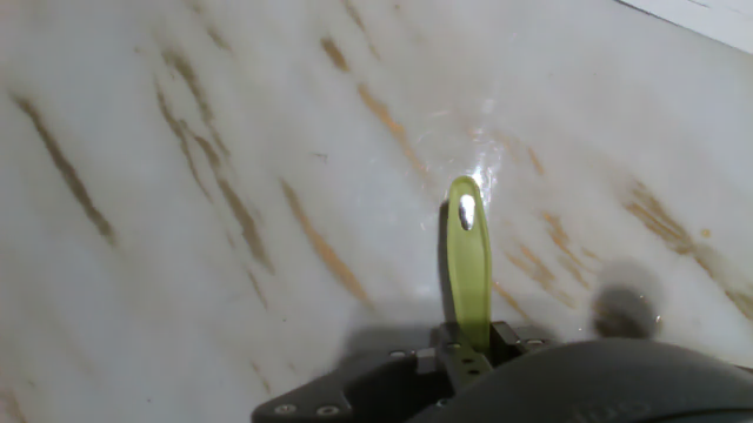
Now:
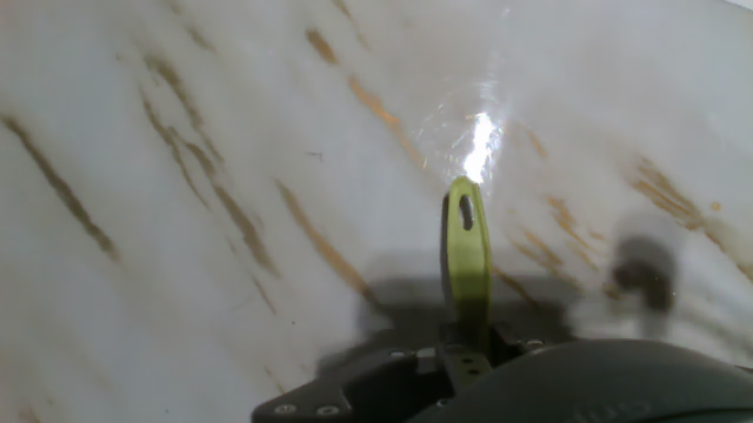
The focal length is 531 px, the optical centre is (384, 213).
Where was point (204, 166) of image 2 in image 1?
[210, 159]
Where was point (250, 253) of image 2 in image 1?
[247, 247]
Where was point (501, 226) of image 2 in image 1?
[497, 238]
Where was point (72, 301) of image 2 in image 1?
[64, 283]
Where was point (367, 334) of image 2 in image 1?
[359, 338]
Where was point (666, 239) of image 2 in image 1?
[656, 261]
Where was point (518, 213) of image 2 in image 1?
[513, 226]
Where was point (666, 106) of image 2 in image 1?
[661, 134]
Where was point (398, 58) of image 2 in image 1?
[407, 70]
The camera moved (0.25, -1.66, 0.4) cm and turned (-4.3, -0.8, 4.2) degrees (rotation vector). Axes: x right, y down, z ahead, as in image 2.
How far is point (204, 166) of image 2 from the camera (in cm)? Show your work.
Same point in image 1: (210, 159)
Lens distortion: small
Corrected for the turn = (210, 159) rotated by (4.3, 0.8, -4.2) degrees = (212, 131)
Shift in y = 131 - 166 = -35 px
Pixels from centre = 131 - 213 = -82 px
Depth = (focal length * move down - pixels from centre * move ahead) / shift = (531 * (-1.66) - (-82) * 0.4) / (-35) = (-881.46 - (-32.8)) / (-35) = -848.66 / (-35) = 24.2 cm
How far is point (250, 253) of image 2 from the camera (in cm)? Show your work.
Same point in image 1: (247, 247)
Lens distortion: small
Corrected for the turn = (247, 247) rotated by (4.3, 0.8, -4.2) degrees = (257, 217)
Shift in y = 217 - 253 = -36 px
Pixels from centre = 217 - 213 = 4 px
Depth = (focal length * move down - pixels from centre * move ahead) / shift = (531 * (-1.66) - 4 * 0.4) / (-36) = (-881.46 - 1.6) / (-36) = -883.06 / (-36) = 24.5 cm
